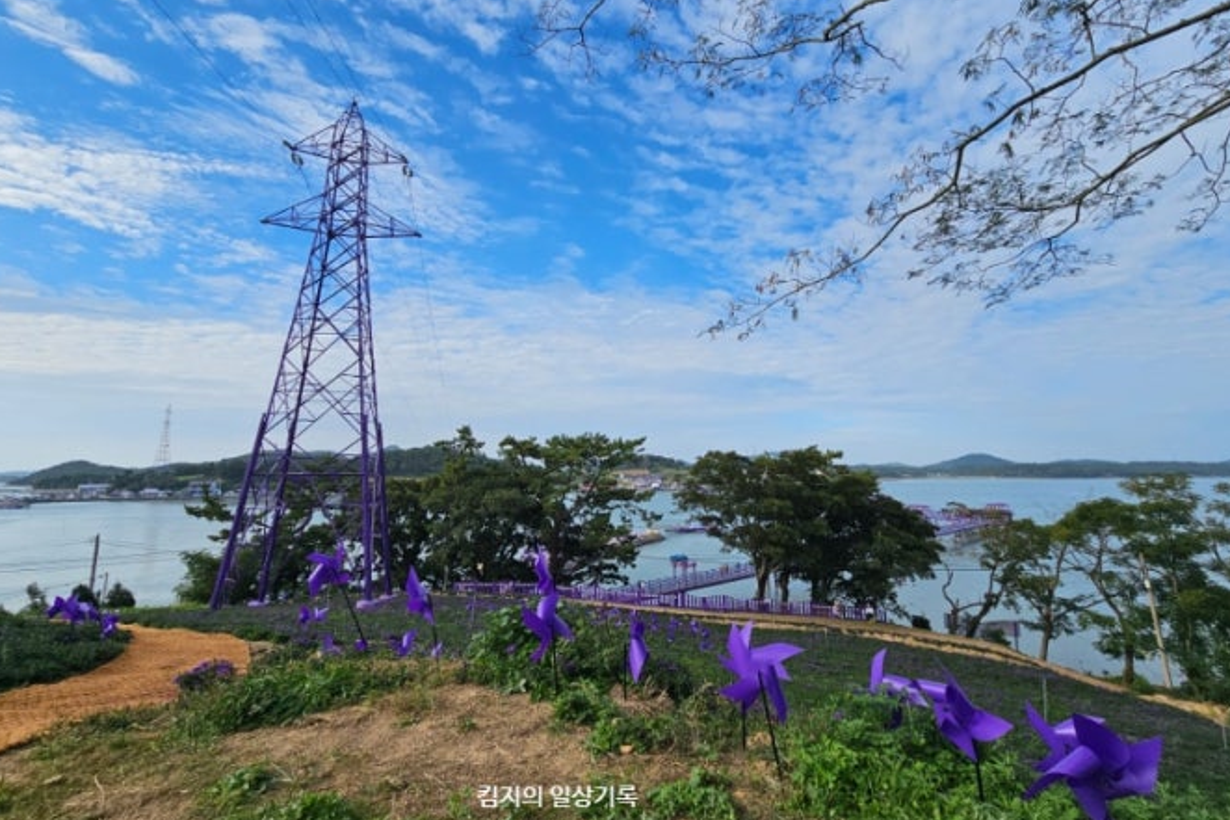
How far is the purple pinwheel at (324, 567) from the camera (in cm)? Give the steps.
Edge pixels: (340, 545), (310, 596)
True size ~ 41.3 cm
Size in pixels = sqrt((340 - 310)**2 + (596 - 545)**2) = 59 px
Focal length ~ 590 px
Depth = focal length * true size / size in pixels = 590 * 41.3 / 59 = 413.0 cm
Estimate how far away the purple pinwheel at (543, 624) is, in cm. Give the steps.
Edge pixels: (523, 608), (543, 659)
True size ~ 28.5 cm
Size in pixels = sqrt((543 - 523)**2 + (659 - 608)**2) = 55 px
Depth = focal length * true size / size in pixels = 590 * 28.5 / 55 = 305.7 cm
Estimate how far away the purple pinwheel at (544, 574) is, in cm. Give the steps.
Edge pixels: (540, 548), (548, 595)
True size ~ 25.8 cm
Size in pixels = sqrt((548 - 540)**2 + (595 - 548)**2) = 48 px
Depth = focal length * true size / size in pixels = 590 * 25.8 / 48 = 317.1 cm
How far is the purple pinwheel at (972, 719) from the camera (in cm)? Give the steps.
Edge pixels: (943, 685), (1008, 734)
True size ~ 23.6 cm
Size in pixels = sqrt((1008 - 943)**2 + (734 - 685)**2) = 81 px
Depth = focal length * true size / size in pixels = 590 * 23.6 / 81 = 171.9 cm
